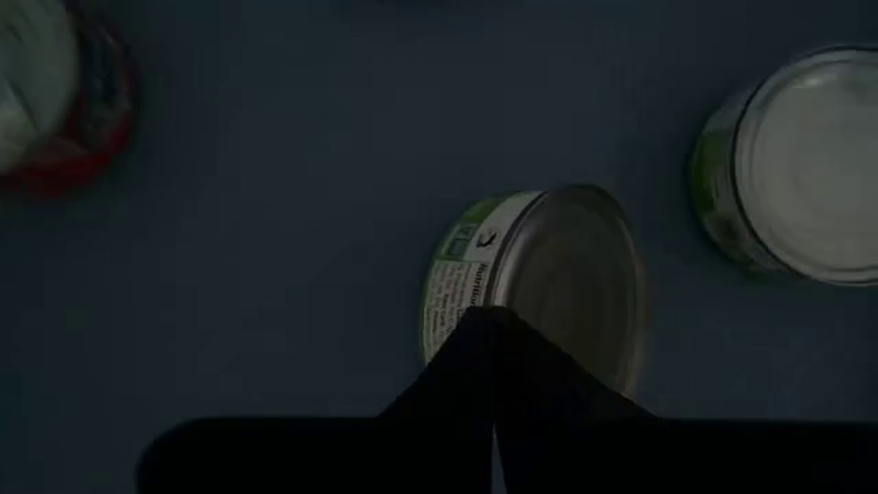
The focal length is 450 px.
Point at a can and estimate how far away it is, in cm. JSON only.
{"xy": [535, 255], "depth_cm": 12.6}
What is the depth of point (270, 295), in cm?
17.7
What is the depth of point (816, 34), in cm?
18.8
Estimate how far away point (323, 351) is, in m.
0.178
